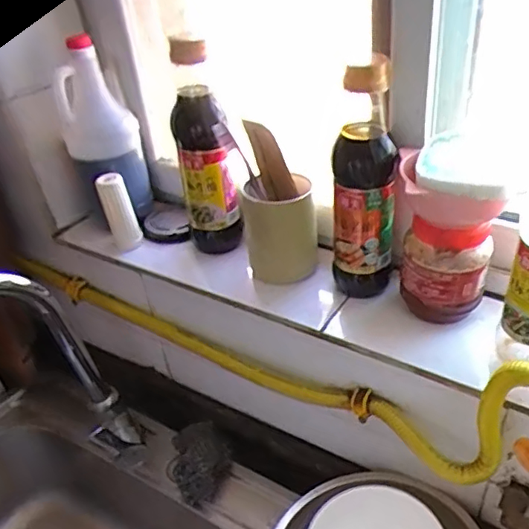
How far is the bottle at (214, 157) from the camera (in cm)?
64.0
